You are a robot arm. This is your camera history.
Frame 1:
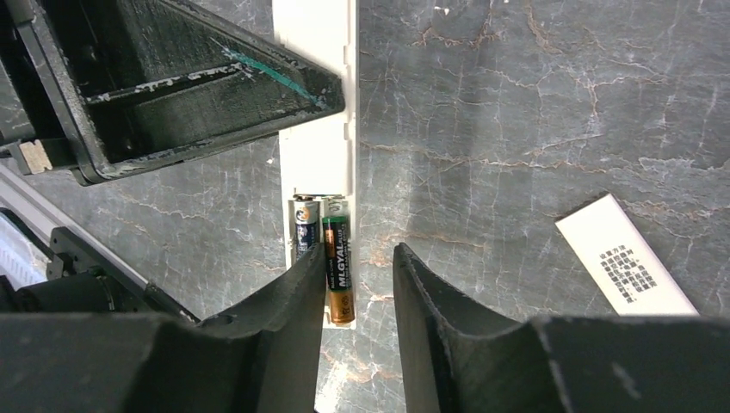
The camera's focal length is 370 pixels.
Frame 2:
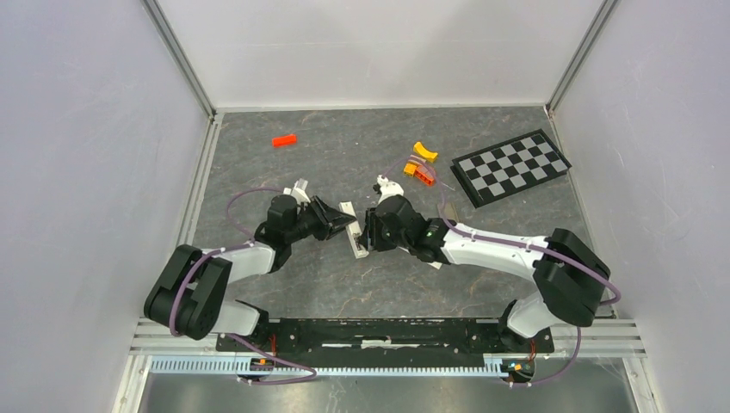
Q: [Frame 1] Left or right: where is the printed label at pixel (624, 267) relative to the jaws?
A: right
